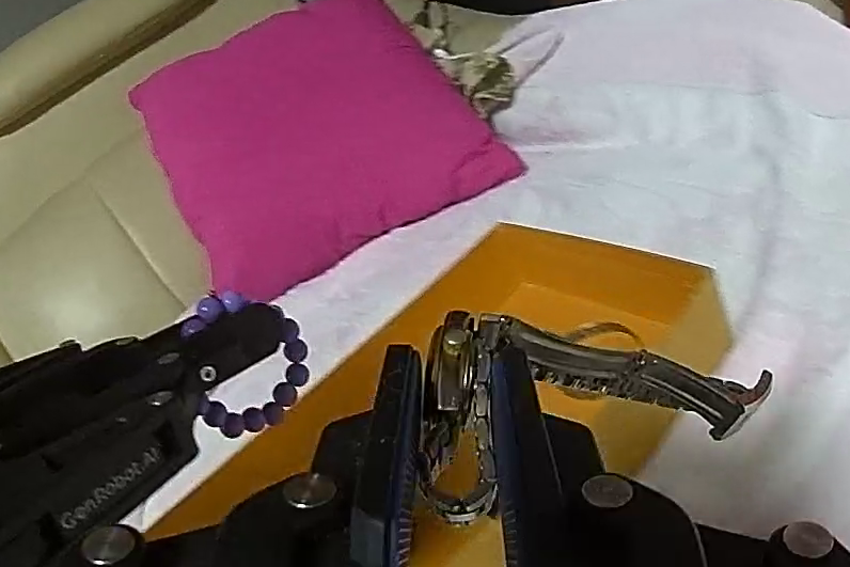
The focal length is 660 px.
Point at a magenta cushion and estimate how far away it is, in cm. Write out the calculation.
Position in the image: (308, 136)
Edges: (176, 203), (439, 72)
Span in the image = sqrt((439 - 176)^2 + (203 - 72)^2) = 294 px
Actual span: about 36.3 cm
Depth = focal length * actual span / span in the image = 660 * 36.3 / 294 = 81.5 cm
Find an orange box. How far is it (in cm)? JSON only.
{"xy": [551, 280], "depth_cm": 49.5}
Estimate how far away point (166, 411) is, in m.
0.150
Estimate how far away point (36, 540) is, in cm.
10.6
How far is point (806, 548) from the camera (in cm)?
5.5
